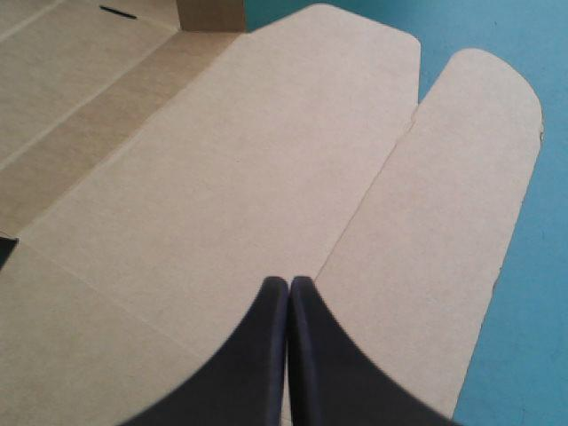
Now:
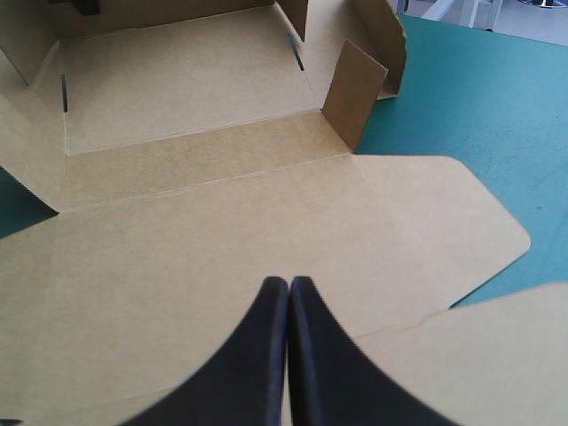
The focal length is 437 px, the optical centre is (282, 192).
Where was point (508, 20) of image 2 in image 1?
out of view
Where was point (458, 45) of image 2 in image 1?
out of view
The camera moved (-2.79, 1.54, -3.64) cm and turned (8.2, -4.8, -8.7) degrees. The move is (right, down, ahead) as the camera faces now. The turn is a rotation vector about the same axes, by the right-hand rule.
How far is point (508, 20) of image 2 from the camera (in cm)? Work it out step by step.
Match in image 1: out of view, so can't triangulate
Depth by eye ≈ 210.1 cm
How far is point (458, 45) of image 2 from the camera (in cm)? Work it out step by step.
Match in image 1: out of view, so can't triangulate
Depth by eye ≈ 63.9 cm
